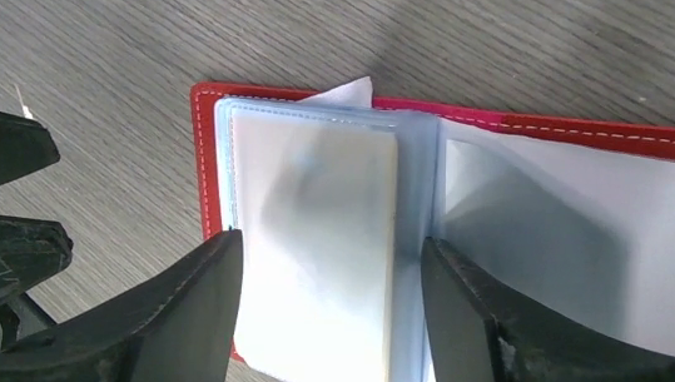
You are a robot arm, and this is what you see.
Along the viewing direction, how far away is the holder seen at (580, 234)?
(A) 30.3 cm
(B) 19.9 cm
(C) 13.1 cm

C

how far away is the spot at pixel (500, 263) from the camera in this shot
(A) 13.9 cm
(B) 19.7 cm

A

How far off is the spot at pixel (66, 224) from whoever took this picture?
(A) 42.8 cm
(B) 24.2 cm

B

